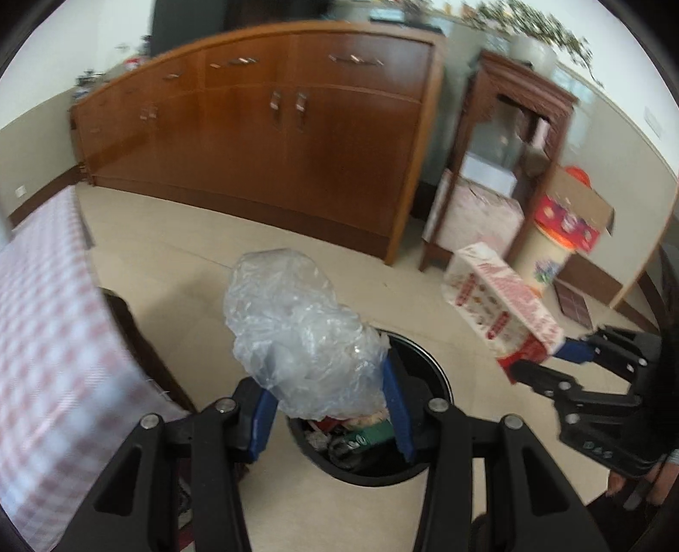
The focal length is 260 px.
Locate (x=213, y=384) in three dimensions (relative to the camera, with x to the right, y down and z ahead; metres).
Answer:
(-0.296, 0.252, 0.527)

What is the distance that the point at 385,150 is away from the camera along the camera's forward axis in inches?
26.57

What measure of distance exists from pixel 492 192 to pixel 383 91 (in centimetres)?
48.9

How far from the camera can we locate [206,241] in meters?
0.915

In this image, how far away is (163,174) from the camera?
1.011m

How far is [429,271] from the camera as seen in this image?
932mm

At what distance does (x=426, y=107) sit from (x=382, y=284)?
1.829ft

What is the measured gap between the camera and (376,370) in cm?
10.7

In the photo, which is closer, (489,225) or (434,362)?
(434,362)

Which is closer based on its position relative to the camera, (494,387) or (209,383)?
(209,383)

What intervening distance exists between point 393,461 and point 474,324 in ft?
1.172

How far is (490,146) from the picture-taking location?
87.3 cm

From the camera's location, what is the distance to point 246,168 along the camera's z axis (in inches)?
33.97

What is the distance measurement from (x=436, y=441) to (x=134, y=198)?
174.1 cm

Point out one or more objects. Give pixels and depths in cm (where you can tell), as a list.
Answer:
- round black bin [428,362]: 37.9 cm
- crumpled clear plastic bag [299,332]
- checked-cloth table [42,340]

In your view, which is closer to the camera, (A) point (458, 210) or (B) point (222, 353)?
(B) point (222, 353)

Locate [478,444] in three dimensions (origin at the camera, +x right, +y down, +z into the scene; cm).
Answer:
(4.5, 5.3, 6.3)

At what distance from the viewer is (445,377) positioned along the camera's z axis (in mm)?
356
